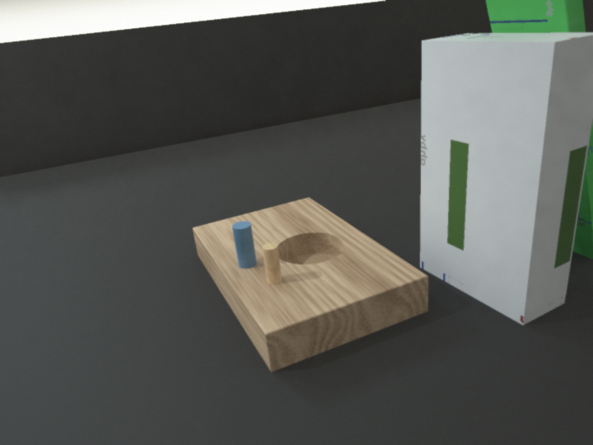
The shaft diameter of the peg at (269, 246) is 0.9 cm.
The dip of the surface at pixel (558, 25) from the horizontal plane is 69 deg.
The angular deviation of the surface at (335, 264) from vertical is 90 deg.
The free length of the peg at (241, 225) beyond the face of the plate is 2.7 cm.
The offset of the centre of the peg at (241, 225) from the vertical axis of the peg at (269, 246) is 2.9 cm.
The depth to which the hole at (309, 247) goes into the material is 1.7 cm.
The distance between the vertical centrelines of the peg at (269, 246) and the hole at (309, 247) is 4.5 cm.
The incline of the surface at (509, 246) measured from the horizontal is 90 deg.
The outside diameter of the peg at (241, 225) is 1.2 cm.
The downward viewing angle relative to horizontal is 24 deg.
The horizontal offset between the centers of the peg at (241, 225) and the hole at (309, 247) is 4.3 cm.
